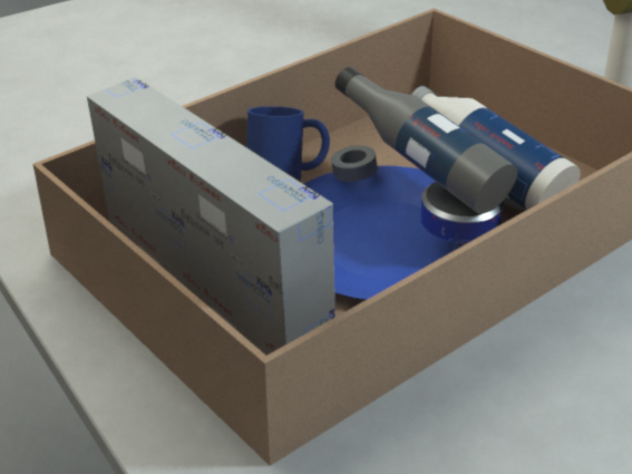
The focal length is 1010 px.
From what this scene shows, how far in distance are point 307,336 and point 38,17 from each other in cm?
104.3

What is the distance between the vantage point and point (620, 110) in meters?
1.193

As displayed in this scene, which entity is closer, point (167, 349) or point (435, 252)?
point (167, 349)

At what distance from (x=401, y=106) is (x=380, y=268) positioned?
0.173m

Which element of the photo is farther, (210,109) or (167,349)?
(210,109)

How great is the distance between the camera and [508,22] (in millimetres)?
1612

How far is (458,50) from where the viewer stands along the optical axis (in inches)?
53.35

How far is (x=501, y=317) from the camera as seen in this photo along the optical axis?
102.8cm

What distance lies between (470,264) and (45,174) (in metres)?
0.443

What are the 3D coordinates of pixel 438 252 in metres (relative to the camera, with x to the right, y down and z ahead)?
(0.133, 0.017, 1.114)

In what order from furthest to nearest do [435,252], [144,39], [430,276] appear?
[144,39]
[435,252]
[430,276]

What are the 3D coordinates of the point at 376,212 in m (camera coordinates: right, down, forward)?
(0.069, -0.028, 1.177)

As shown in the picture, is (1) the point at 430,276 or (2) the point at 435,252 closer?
(1) the point at 430,276

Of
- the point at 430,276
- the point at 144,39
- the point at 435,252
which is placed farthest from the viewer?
the point at 144,39

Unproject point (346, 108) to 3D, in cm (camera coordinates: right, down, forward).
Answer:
(3.9, -16.8, 133.4)

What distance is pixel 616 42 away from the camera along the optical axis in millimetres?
1290

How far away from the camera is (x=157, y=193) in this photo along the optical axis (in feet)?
3.178

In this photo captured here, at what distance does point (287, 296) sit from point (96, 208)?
0.361 meters

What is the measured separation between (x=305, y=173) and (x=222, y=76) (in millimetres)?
299

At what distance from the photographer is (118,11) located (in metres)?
1.672

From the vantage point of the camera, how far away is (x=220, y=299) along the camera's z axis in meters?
0.957

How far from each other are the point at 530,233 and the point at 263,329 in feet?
0.914

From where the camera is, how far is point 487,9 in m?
1.656
